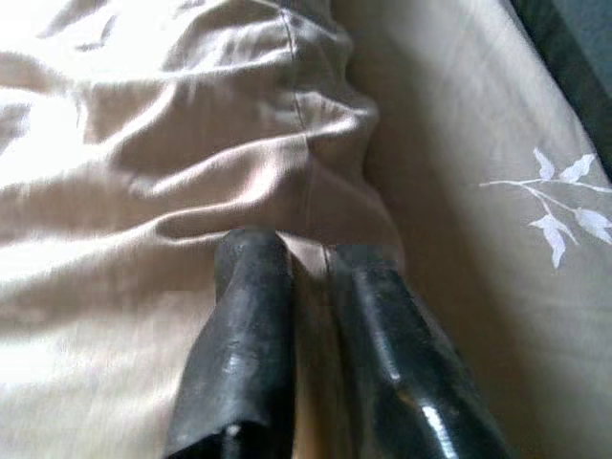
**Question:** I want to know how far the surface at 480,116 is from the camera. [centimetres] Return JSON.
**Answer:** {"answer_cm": 25.0}

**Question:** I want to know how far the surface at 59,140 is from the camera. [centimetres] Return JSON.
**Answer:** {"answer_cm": 13.4}

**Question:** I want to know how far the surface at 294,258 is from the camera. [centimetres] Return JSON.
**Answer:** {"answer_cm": 10.4}

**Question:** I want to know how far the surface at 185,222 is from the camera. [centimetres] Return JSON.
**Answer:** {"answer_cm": 11.4}

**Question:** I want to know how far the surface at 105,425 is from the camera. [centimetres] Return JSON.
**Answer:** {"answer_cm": 8.8}

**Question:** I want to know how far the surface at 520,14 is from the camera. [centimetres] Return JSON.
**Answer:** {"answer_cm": 28.4}

